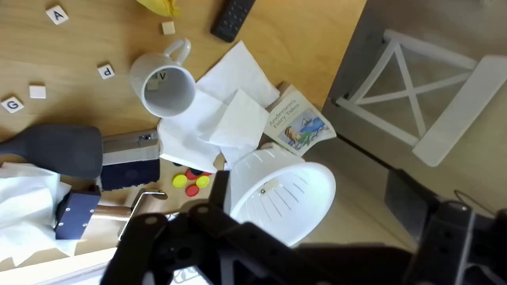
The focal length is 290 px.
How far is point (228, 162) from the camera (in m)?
0.670
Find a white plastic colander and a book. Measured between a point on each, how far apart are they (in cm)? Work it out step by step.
White plastic colander: at (293, 198), depth ≈ 72.4 cm
Book: at (305, 129), depth ≈ 73.0 cm
Difference in the image plane ≈ 17.5 cm
Depth difference = 73.0 - 72.4 = 0.6 cm
Distance = √(difference in the image plane² + depth difference²) = √(17.5² + 0.6²) = 17.5 cm
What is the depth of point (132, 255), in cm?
8.9
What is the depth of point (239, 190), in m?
0.563
